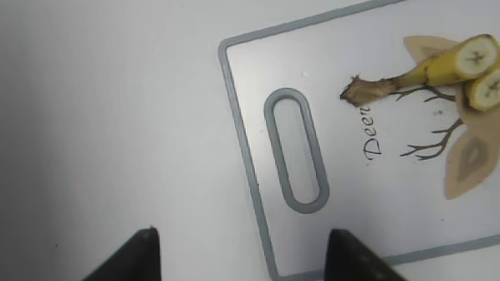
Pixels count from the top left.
<question>How far is the banana at 463,63 laterally from where the fingertips are? No need to be exact.</question>
<answer>For the banana at 463,63: 7 inches right.</answer>
<question>Homework: in the wrist camera image, how far above or below the gripper axis is the banana at 463,63? No need to be exact.</question>
<answer>It's 1 inch up.</answer>
